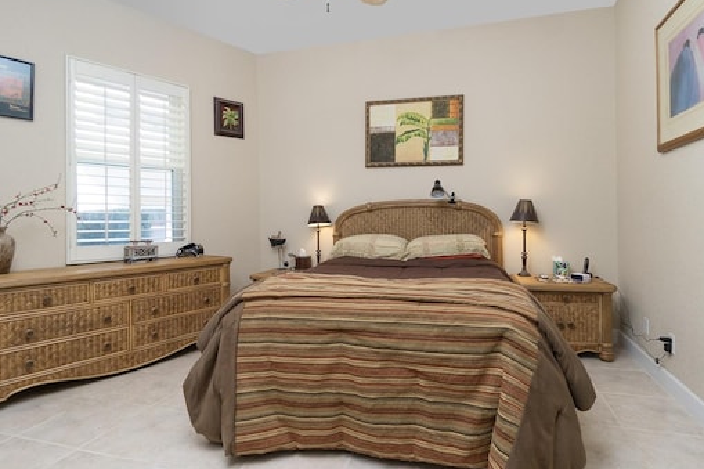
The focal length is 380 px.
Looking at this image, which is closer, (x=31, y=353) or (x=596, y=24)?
(x=31, y=353)

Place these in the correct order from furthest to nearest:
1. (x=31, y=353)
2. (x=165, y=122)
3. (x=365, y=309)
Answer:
1. (x=165, y=122)
2. (x=31, y=353)
3. (x=365, y=309)

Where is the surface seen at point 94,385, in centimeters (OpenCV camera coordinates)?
(-171, 100, 276)

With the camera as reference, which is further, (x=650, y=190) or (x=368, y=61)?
(x=368, y=61)

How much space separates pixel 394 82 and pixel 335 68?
2.30ft

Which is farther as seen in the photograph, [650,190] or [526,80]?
[526,80]

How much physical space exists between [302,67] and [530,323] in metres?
3.71

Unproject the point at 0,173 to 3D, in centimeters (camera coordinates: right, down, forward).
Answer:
(-236, -42, 273)

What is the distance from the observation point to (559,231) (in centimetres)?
340

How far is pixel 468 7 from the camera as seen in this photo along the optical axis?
317cm

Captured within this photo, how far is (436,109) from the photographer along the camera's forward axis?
372 centimetres

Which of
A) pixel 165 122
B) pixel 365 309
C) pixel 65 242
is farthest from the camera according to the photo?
pixel 165 122

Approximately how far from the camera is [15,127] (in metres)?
2.78

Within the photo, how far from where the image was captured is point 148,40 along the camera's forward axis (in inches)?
135

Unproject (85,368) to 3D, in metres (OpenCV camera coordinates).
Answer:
(-1.76, 0.88, 2.73)

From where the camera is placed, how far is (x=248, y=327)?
188 centimetres

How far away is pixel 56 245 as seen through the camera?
2990mm

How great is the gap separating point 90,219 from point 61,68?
1142 millimetres

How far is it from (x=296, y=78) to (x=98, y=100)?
6.29ft

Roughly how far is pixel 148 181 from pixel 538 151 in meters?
3.55

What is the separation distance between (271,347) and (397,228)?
7.32 feet

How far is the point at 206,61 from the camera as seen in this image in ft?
12.8

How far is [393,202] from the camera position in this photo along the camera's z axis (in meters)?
3.87
